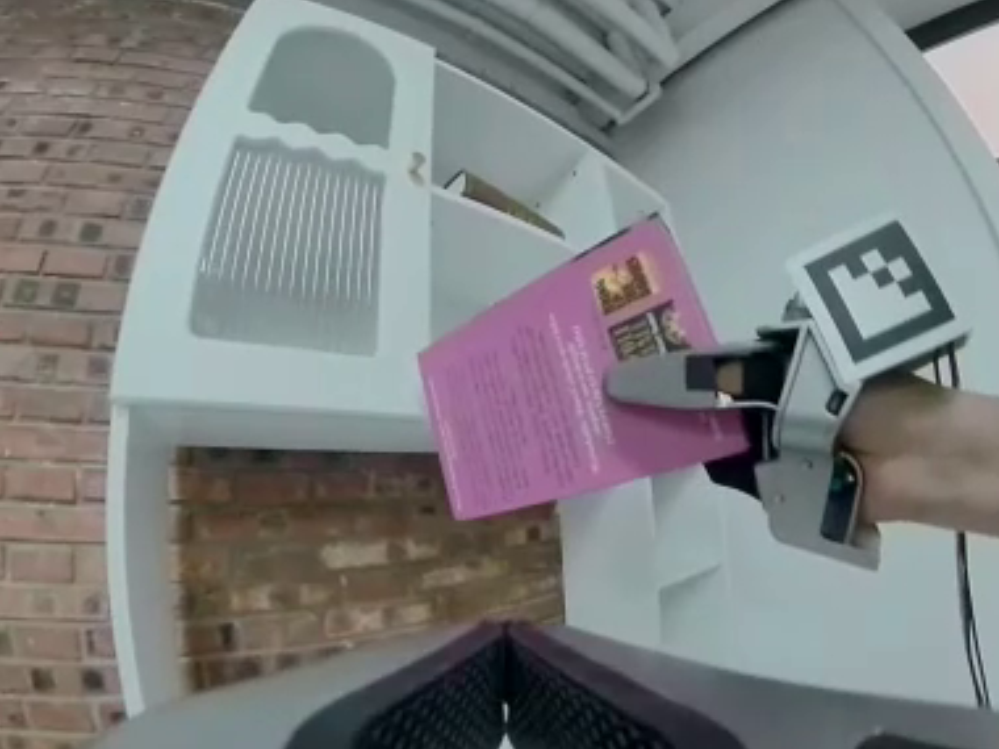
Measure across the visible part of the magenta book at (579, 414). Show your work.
Physical size ≈ 15.7 cm
Edges: (538, 281), (602, 487)
Apparent size = sqrt((602 - 538)^2 + (487 - 281)^2) = 216 px
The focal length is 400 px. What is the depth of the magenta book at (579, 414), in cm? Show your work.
Depth = focal length * physical size / apparent size = 400 * 15.7 / 216 = 29.1 cm
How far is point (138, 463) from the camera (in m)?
0.301
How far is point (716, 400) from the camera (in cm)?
19.0
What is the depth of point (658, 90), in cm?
108.0
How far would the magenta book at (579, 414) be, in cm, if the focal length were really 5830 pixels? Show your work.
Depth = focal length * physical size / apparent size = 5830 * 15.7 / 216 = 423.8 cm
